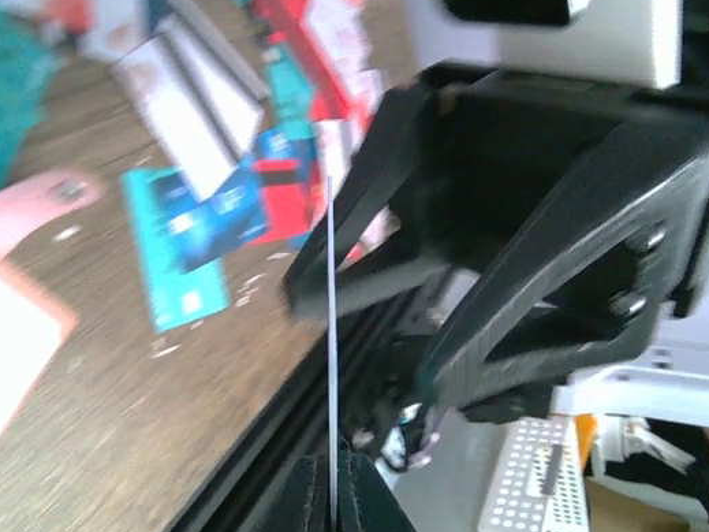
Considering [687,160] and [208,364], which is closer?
[687,160]

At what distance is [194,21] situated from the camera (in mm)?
321

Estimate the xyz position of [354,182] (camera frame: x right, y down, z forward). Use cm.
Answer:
(0.0, -2.4, 15.7)

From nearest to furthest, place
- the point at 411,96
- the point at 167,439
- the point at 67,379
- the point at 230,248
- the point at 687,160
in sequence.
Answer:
1. the point at 687,160
2. the point at 411,96
3. the point at 67,379
4. the point at 167,439
5. the point at 230,248

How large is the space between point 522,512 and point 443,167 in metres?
0.60

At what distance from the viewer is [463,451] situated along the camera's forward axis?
644 millimetres

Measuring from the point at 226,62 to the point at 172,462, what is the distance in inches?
9.62

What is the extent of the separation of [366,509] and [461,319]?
0.06 m

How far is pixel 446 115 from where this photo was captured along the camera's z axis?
0.556ft

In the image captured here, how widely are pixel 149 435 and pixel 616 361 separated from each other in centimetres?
22.5

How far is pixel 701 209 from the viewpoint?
0.13m

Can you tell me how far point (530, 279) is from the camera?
0.380 feet

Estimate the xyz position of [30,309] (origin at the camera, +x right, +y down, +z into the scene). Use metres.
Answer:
(-0.140, 0.019, 0.223)

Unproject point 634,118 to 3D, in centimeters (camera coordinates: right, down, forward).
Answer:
(6.7, -3.5, 13.2)

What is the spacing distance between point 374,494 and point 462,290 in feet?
2.01

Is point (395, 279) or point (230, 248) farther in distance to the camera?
point (230, 248)

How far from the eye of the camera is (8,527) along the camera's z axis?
0.679 ft

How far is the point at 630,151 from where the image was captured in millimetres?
125

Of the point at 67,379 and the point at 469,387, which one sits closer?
the point at 469,387

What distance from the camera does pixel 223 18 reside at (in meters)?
0.34

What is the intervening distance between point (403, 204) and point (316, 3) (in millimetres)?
316

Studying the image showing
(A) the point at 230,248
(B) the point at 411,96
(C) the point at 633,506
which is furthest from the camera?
(C) the point at 633,506

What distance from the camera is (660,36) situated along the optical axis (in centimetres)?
14.1
